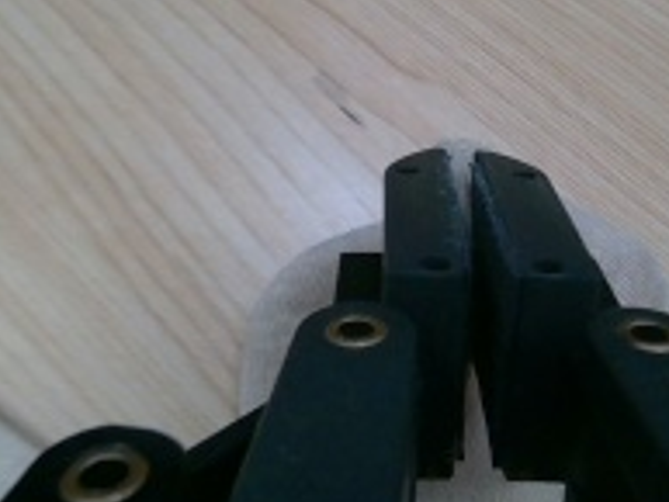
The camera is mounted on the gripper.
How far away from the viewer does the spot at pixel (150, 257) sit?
15.4 centimeters or so.
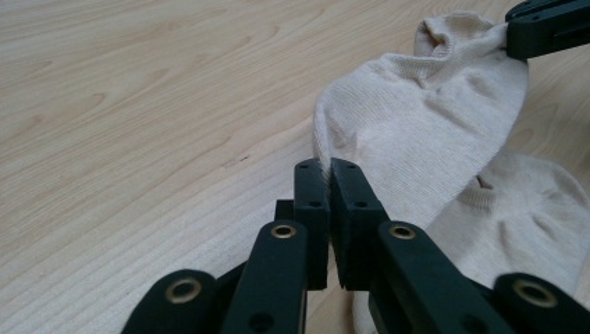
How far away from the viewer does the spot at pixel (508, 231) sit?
16.5 centimeters or so.
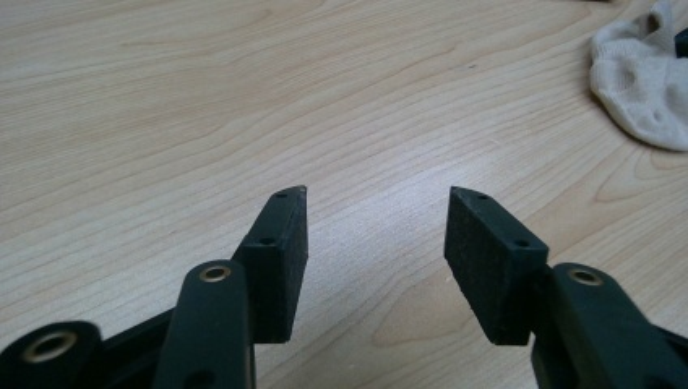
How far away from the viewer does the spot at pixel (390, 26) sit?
24.4 centimeters or so.
